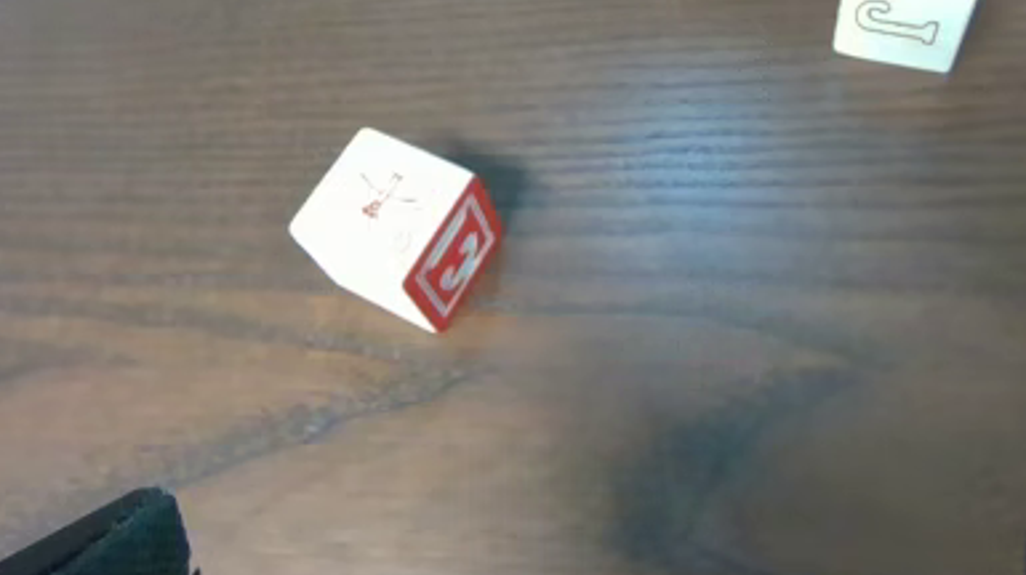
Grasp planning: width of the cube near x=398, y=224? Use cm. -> 4.0 centimeters.
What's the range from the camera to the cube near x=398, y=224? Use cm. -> 18.1 centimeters.
